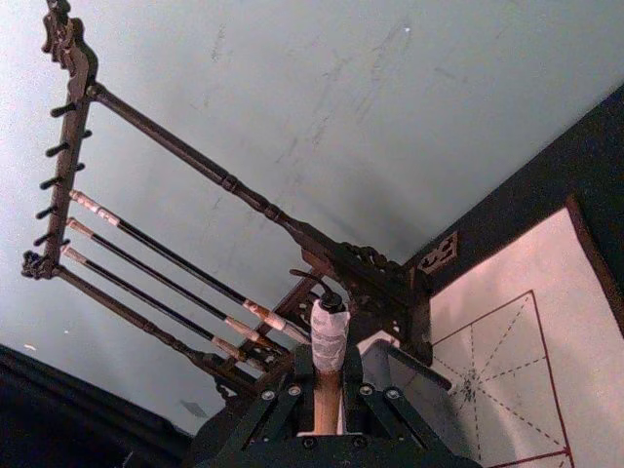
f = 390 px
Q: Which of these two is further from the camera: the point at x=335, y=381, the point at x=548, y=340? Use a full sentence.
A: Of the point at x=335, y=381 and the point at x=548, y=340, the camera is farther from the point at x=548, y=340.
Q: Checking: how far is the point at x=255, y=318 from the point at x=569, y=51? Use a full sentence.
A: The segment joining the point at x=255, y=318 and the point at x=569, y=51 has a length of 47.6 cm.
Q: Pick the farther one: the point at x=310, y=242 or the point at x=41, y=257. Use a full sentence.
A: Of the point at x=310, y=242 and the point at x=41, y=257, the more remote from the camera is the point at x=41, y=257.
Q: Work out which of the point at x=184, y=84 and the point at x=255, y=318 is closer to the camera. Use a full sentence.
A: Between the point at x=184, y=84 and the point at x=255, y=318, the one that comes first in depth is the point at x=184, y=84.
